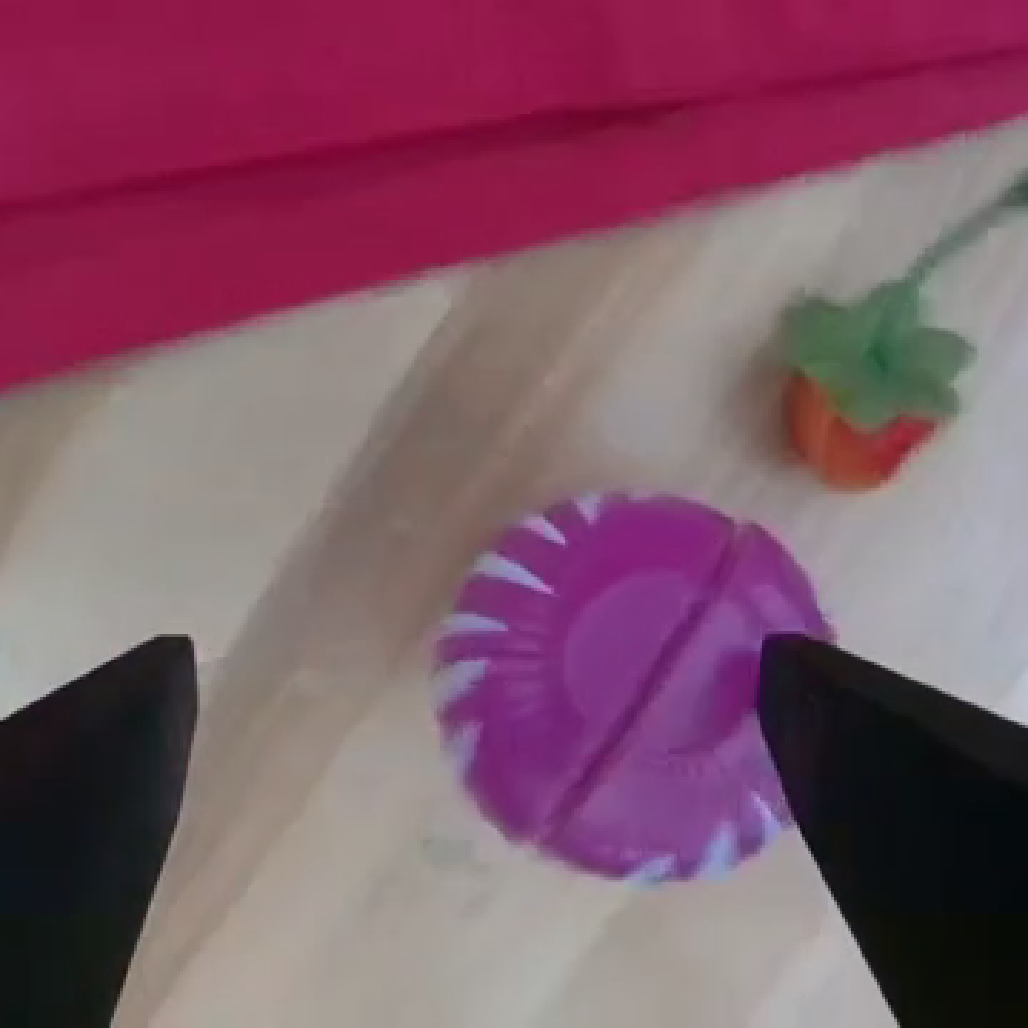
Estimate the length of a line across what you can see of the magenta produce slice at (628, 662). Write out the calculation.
Physical span ≈ 5.0 cm
Endpoints: (577, 870), (669, 498)
Apparent span = √((669 − 577)² + (870 − 498)²) = 383 px
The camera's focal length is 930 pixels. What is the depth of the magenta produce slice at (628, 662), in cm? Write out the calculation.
Distance from the camera = focal length × physical span ÷ apparent span = 930 × 5.0 ÷ 383 = 12.1 cm
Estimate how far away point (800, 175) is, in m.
0.139
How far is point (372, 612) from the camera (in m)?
0.147
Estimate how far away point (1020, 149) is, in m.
0.149
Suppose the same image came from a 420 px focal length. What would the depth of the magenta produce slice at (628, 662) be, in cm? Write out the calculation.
Distance from the camera = focal length × physical span ÷ apparent span = 420 × 5.0 ÷ 383 = 5.5 cm
